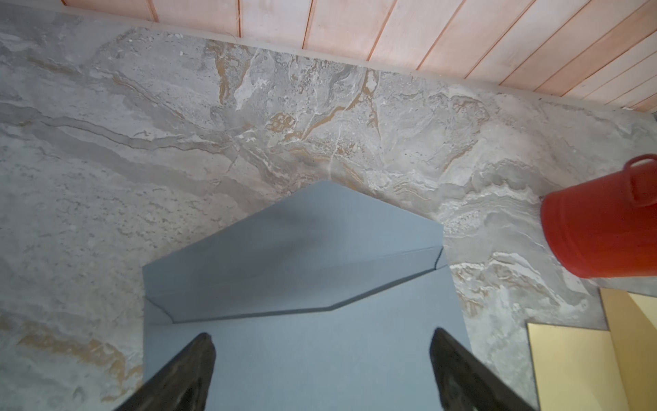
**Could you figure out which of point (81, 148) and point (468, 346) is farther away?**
Point (468, 346).

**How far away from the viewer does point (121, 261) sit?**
0.134 m.

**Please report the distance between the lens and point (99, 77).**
0.160 m.

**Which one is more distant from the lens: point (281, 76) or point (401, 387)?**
Point (281, 76).

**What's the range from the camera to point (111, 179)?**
0.144 m.

